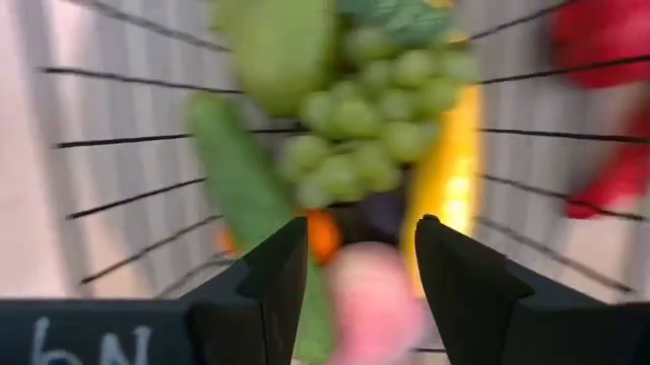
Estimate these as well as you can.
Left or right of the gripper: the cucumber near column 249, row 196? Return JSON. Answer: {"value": "left"}
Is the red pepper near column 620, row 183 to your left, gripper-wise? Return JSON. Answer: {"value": false}
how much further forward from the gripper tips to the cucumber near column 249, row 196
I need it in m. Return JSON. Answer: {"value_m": 0.074}
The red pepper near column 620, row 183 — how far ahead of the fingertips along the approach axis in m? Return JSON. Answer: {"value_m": 0.114}
